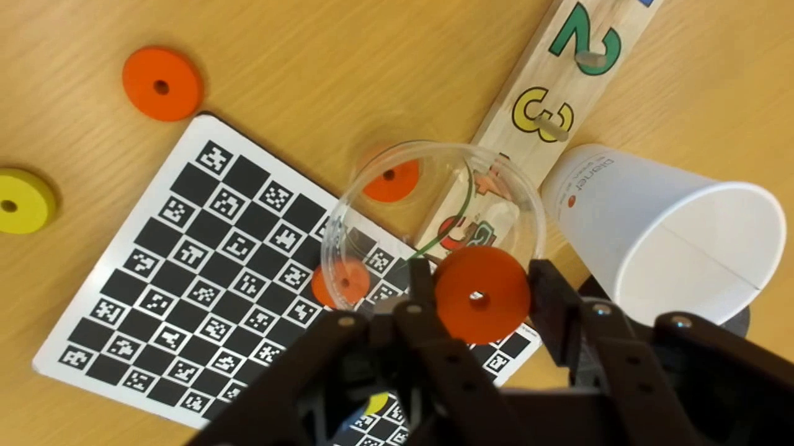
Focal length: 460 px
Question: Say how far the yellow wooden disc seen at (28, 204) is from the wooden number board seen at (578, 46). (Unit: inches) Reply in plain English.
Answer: Taking depth into account, the yellow wooden disc seen at (28, 204) and the wooden number board seen at (578, 46) are 12.3 inches apart.

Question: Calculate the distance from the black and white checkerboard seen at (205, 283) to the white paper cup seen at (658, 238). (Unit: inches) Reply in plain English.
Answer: The distance separating the black and white checkerboard seen at (205, 283) and the white paper cup seen at (658, 238) is roughly 11.1 inches.

